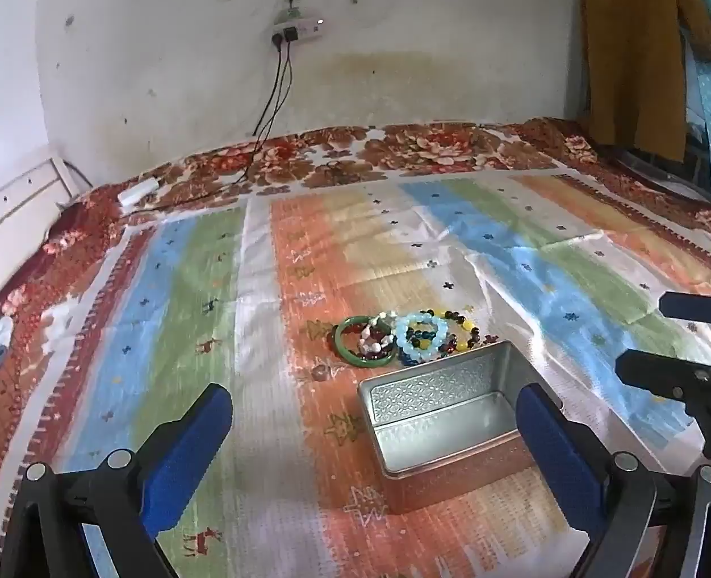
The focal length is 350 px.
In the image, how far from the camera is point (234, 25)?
0.829m

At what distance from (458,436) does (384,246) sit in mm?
366

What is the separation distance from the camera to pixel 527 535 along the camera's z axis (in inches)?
7.55

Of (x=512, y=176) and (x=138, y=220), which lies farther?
(x=512, y=176)

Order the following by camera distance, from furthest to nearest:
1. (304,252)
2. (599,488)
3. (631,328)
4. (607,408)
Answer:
(304,252) → (631,328) → (607,408) → (599,488)

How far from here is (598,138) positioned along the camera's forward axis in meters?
0.958

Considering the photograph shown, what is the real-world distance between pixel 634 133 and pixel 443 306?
1116 millimetres

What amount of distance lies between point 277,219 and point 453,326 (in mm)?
457

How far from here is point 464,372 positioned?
292 mm

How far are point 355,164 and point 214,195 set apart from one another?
0.413 metres

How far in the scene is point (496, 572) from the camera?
173 mm

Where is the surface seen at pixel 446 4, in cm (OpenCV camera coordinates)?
(30.2, -99.6, 88.8)

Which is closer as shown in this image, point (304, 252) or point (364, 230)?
point (304, 252)

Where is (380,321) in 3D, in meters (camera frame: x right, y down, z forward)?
(0.030, 0.040, 0.418)

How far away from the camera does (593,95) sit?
35.21 inches

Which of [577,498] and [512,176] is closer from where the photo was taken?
[577,498]

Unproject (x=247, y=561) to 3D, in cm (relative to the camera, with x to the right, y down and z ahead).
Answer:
(-8.5, 20.4, 19.5)

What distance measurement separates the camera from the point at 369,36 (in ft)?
3.064

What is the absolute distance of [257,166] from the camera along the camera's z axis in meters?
0.989

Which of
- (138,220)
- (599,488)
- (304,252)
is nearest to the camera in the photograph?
(599,488)

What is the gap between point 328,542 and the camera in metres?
0.210

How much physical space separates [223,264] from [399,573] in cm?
53.3

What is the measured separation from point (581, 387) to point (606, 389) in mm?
40
